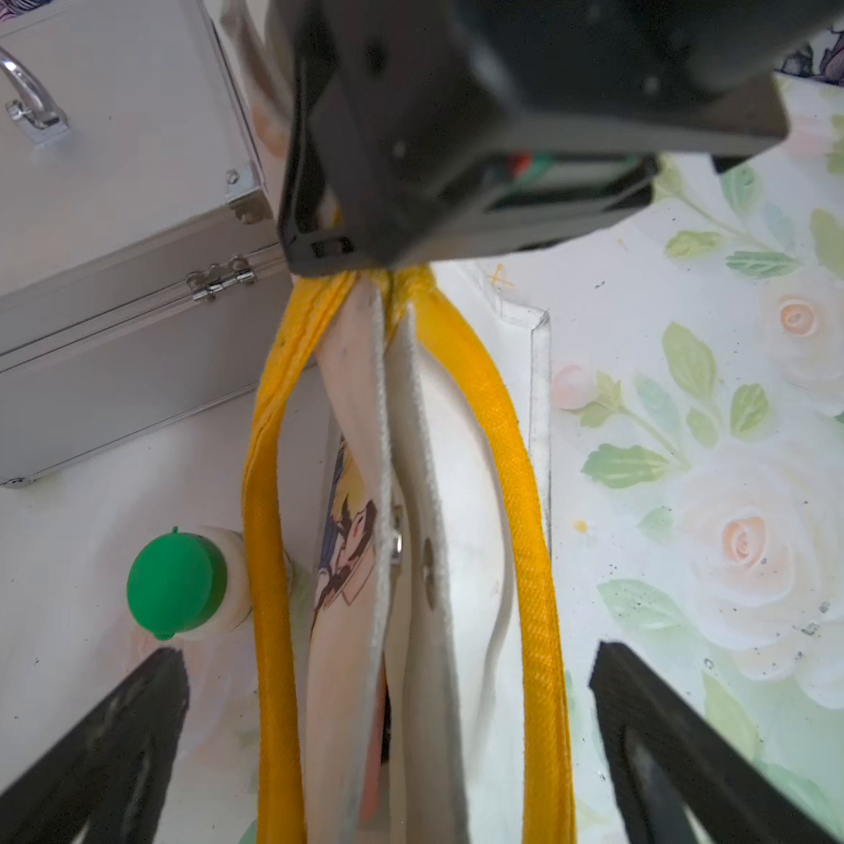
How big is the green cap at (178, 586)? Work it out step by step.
Physical span ~ 4.1 cm
Edge pixels: (142, 550), (210, 617)
Span in the image = sqrt((210 - 142)**2 + (617 - 550)**2) = 95 px
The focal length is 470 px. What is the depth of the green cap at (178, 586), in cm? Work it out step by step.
Distance from the camera = focal length * physical span / span in the image = 470 * 4.1 / 95 = 20.3 cm
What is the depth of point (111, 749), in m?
0.071
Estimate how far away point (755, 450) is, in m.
0.301
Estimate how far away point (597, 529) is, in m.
0.296
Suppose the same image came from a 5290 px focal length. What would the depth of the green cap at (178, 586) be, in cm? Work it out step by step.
Distance from the camera = focal length * physical span / span in the image = 5290 * 4.1 / 95 = 228.3 cm
